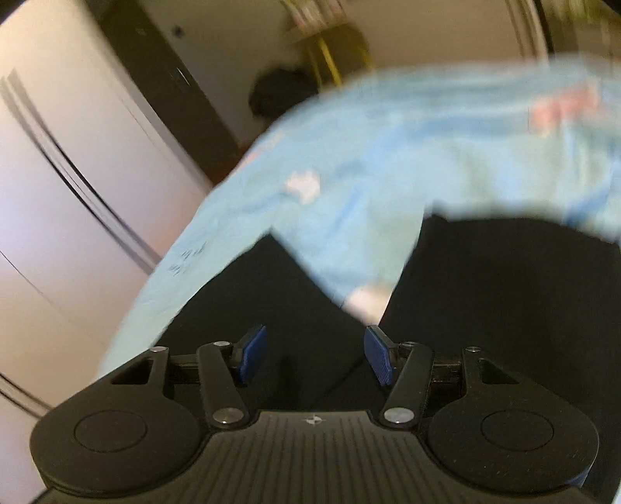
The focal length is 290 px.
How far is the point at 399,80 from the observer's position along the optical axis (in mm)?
376

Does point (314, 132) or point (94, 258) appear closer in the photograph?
point (314, 132)

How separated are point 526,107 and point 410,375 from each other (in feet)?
1.07

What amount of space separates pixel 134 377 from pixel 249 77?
6.809 ft

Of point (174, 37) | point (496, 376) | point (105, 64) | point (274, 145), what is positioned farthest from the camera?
point (174, 37)

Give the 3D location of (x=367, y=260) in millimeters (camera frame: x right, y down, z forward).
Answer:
(41, -3, 225)

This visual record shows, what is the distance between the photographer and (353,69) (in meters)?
1.39

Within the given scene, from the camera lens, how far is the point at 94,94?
0.76 meters

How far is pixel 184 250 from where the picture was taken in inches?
16.37

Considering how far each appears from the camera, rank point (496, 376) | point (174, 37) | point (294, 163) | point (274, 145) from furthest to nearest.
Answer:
point (174, 37), point (274, 145), point (294, 163), point (496, 376)

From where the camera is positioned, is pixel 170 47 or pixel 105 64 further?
pixel 170 47

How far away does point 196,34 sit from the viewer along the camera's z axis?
142.5 centimetres

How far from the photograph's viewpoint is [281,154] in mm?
412

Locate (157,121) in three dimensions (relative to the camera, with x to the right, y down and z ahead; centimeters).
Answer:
(-70.5, -63.4, 103.6)

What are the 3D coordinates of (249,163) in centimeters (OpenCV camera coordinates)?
(-11.5, -17.6, 47.3)

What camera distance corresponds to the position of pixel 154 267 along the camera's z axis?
1.09m

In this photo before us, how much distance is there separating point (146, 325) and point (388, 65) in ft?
5.55

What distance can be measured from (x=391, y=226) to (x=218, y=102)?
2.22 metres

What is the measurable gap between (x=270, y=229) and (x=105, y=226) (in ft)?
3.21

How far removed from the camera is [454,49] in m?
1.08

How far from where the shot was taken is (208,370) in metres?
0.08

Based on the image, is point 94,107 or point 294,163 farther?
point 94,107

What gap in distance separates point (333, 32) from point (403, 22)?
0.39m
